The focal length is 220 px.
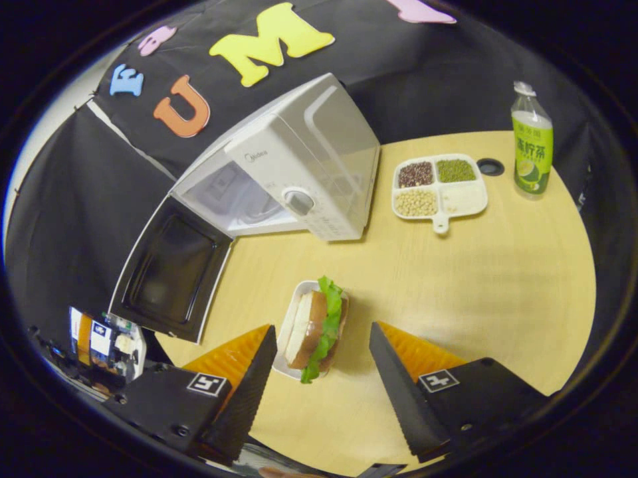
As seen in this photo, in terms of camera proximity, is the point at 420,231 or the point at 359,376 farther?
the point at 420,231

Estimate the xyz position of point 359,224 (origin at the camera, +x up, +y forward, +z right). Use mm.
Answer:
(25, 320, 62)

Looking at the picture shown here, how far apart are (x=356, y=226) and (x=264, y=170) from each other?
0.160 meters

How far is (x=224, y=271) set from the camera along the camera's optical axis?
53.7 cm

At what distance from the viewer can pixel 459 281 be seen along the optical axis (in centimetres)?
21.9

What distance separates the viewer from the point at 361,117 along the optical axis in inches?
15.12

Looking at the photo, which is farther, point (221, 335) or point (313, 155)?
point (221, 335)

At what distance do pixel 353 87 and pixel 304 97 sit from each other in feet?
1.016

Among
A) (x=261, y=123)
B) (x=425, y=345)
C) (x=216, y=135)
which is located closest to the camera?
(x=425, y=345)

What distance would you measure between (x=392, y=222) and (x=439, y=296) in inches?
6.18

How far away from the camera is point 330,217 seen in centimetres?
29.5

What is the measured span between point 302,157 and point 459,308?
0.274 metres

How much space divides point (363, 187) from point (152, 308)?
535mm

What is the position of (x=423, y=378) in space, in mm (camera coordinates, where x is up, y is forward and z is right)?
(-67, 64, 45)

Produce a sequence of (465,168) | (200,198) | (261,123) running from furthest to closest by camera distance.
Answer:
(200,198) → (465,168) → (261,123)

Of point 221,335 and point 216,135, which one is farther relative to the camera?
point 216,135

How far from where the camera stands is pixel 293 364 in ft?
0.522

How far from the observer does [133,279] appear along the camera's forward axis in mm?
332

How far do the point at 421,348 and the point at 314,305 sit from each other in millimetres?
100

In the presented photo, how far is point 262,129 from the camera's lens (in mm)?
182

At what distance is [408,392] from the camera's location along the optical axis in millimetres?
61

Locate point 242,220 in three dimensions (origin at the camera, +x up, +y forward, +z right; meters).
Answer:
(0.055, 0.534, -0.202)

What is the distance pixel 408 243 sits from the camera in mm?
293
